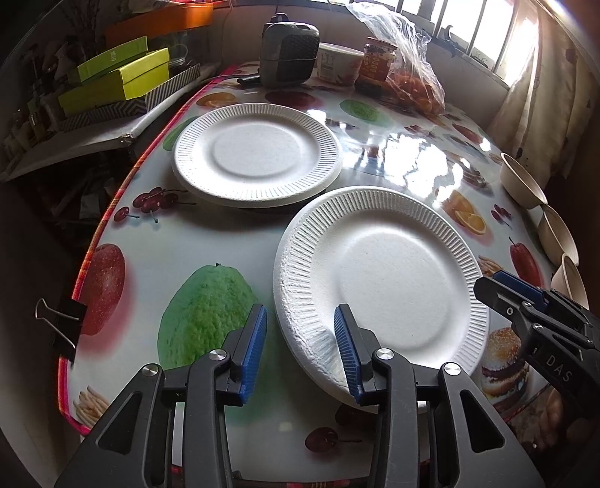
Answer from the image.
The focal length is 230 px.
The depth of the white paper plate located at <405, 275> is sixteen centimetres.
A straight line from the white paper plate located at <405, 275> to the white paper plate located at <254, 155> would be eighteen centimetres long.
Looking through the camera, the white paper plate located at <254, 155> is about twenty-two centimetres away.
